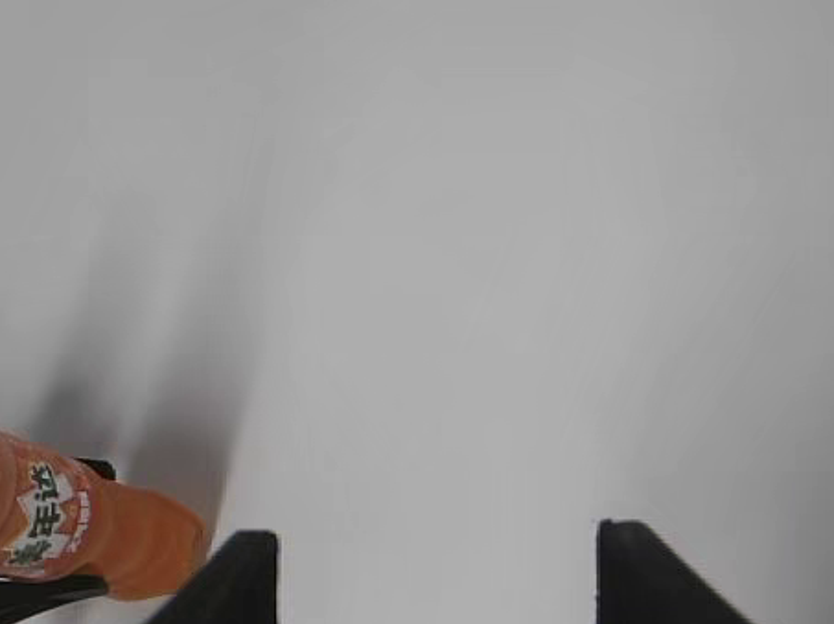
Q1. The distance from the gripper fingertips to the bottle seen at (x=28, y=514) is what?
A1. The bottle seen at (x=28, y=514) is 12.2 in away.

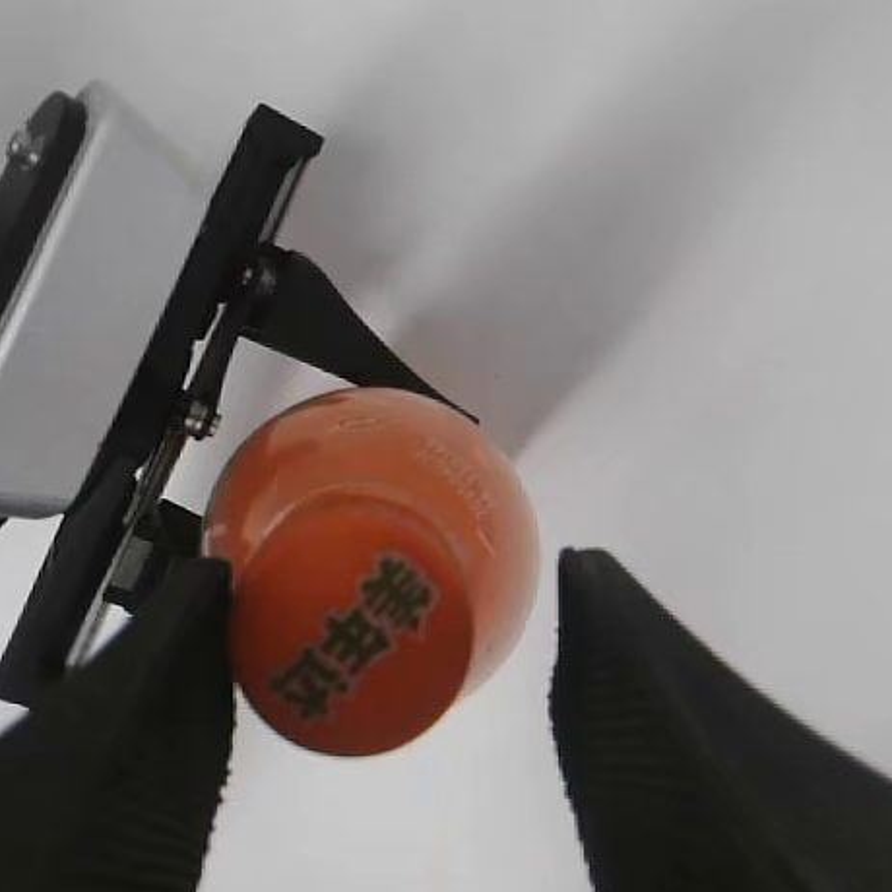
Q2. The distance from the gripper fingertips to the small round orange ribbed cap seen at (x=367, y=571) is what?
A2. The small round orange ribbed cap seen at (x=367, y=571) is 0.6 in away.

